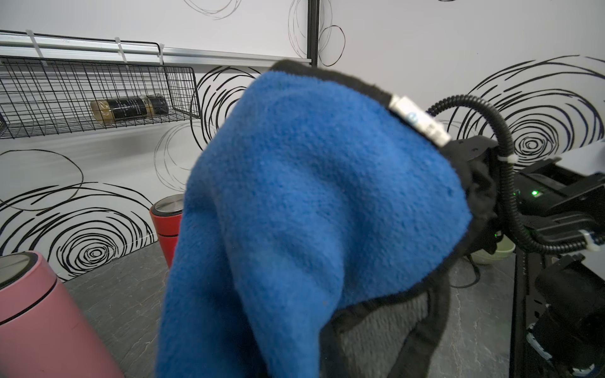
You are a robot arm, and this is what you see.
- I'm trying to figure out if point x=206, y=95 or point x=158, y=15 is closer to the camera. Which? Reply in plain English.
- Of point x=206, y=95 and point x=158, y=15, the one in front from the camera's view is point x=158, y=15.
- What is the depth value of point x=87, y=356? Reply in plain English.
- Looking through the camera, point x=87, y=356 is about 24.6 cm away.
- How far off is point x=119, y=112 from whoever took this picture? Reply in plain English.
- The camera is separated from point x=119, y=112 by 35.5 cm.
